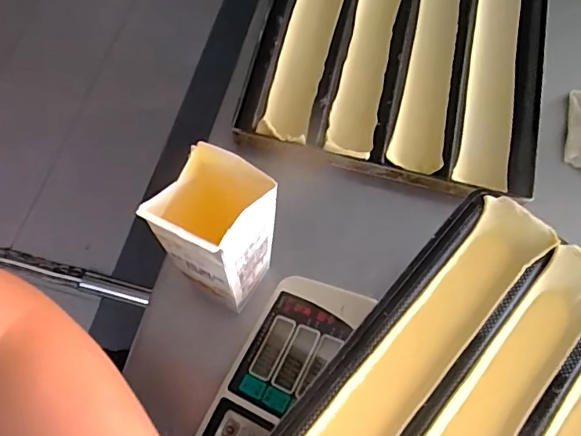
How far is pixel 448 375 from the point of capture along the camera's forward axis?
44.1 centimetres

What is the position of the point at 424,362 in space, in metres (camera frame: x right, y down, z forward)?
(0.118, 0.128, 0.444)

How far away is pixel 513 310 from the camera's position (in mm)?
464

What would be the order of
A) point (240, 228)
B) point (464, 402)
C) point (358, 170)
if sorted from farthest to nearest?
point (358, 170)
point (464, 402)
point (240, 228)

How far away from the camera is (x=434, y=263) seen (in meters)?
0.48

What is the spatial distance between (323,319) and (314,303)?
0.02 meters

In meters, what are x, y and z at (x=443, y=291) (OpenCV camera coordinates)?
(0.143, 0.068, 0.469)

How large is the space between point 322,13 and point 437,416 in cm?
64.6

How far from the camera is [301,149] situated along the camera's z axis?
2.154 ft

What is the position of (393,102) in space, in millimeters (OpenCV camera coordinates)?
(139, -156, 678)

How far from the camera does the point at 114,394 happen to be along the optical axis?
0.927 ft

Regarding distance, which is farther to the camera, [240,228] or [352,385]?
[352,385]

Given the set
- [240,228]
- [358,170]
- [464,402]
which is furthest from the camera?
[358,170]

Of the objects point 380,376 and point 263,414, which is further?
point 263,414

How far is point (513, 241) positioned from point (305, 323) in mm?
227

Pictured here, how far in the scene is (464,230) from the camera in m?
0.49

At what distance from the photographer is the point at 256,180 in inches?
15.59

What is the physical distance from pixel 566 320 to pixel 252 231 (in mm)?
299

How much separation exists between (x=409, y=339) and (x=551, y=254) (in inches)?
6.41

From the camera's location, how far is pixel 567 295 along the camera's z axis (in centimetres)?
47.0

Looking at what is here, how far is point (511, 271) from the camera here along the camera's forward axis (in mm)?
475

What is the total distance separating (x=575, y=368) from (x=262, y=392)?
29.7 centimetres
